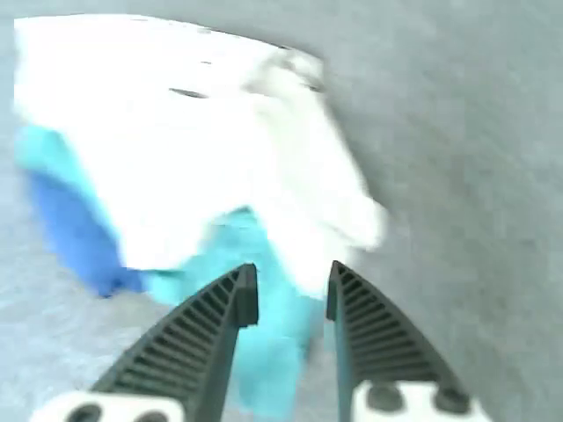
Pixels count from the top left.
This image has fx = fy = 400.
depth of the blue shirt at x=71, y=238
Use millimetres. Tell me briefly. The depth is 251 millimetres.
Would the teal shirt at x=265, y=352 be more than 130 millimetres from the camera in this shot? Yep.
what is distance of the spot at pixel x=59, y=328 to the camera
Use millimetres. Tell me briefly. The depth is 285 millimetres.
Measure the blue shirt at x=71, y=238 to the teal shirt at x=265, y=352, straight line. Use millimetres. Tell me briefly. Just about 140 millimetres.
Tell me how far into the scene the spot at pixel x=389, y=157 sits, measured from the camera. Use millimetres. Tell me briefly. About 277 millimetres from the camera.
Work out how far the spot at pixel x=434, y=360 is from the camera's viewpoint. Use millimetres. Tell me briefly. 88 millimetres, roughly.
